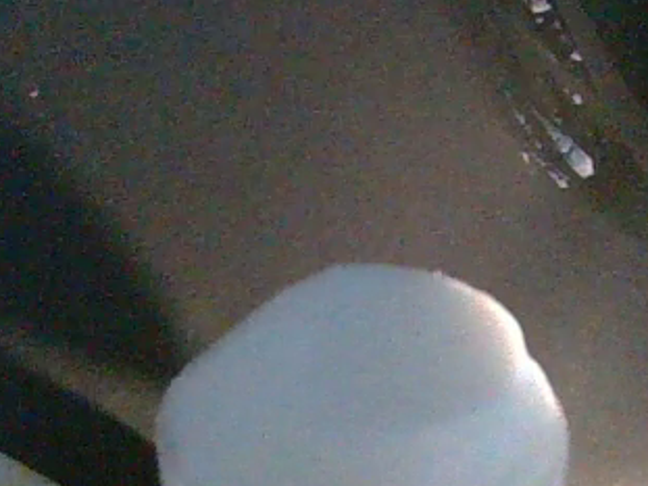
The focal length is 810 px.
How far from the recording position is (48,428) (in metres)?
0.08

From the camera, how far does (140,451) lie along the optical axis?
0.09 metres

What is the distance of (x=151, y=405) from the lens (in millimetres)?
88

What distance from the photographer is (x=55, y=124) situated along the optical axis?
8.2cm

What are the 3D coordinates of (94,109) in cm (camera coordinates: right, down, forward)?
(-2.3, -1.4, 8.4)

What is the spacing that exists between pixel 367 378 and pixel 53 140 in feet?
0.17

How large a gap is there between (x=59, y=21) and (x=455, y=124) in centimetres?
4.8

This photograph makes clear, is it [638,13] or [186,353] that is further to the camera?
[638,13]

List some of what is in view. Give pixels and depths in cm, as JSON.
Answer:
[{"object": "short white cylinder", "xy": [359, 472], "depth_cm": 4.1}]

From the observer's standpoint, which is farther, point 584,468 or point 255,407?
point 584,468

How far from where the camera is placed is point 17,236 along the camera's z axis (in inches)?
3.20

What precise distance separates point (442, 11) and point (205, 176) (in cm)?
3.6

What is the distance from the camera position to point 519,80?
0.10m

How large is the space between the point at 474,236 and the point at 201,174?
3.7 centimetres

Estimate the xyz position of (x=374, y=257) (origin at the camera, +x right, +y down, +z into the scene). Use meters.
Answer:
(0.006, 0.002, 0.098)

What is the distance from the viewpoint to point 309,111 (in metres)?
0.09

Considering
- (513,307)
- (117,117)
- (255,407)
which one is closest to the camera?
(255,407)

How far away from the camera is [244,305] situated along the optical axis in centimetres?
9.2
